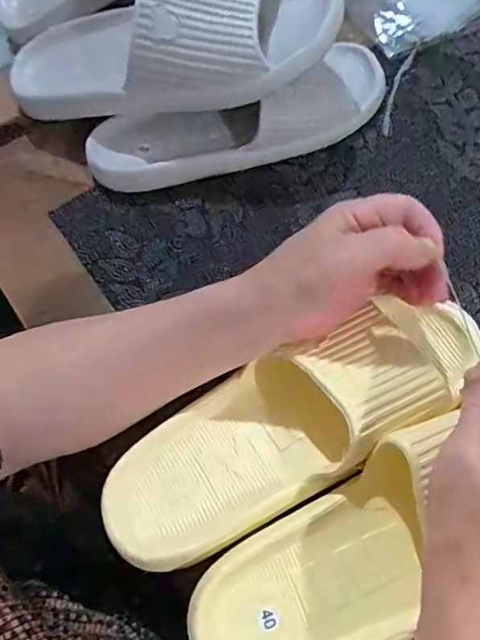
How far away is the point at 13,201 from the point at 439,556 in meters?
0.457

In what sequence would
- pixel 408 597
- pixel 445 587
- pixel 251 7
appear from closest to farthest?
pixel 445 587 → pixel 408 597 → pixel 251 7

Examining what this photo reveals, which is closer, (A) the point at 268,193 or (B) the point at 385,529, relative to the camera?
(B) the point at 385,529

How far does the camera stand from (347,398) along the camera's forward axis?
0.989ft

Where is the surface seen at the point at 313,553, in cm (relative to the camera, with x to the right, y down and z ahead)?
(4.6, 14.1, 31.0)

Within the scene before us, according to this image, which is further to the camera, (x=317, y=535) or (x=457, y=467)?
(x=317, y=535)

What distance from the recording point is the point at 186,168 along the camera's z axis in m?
0.465

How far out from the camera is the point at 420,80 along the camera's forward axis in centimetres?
50.0

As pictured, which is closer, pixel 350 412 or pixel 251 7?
pixel 350 412

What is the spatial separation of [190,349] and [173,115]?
0.719ft

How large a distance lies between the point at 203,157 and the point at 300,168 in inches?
3.27

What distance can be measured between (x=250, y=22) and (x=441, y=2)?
26.6cm

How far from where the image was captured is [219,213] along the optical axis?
46.3 cm

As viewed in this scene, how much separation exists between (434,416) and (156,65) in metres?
0.328

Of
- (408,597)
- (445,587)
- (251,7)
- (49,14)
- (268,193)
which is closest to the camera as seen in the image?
(445,587)

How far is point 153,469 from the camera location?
1.137ft

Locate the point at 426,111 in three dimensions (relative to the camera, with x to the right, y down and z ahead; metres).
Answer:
(0.180, -0.199, 0.489)

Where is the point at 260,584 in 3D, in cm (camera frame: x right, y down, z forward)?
(1.4, 15.6, 30.7)

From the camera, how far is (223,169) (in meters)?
0.465

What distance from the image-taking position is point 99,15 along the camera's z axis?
0.492 meters

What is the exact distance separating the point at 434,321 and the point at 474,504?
0.543ft

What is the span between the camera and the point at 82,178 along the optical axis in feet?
1.583

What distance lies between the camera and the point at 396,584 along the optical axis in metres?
0.298
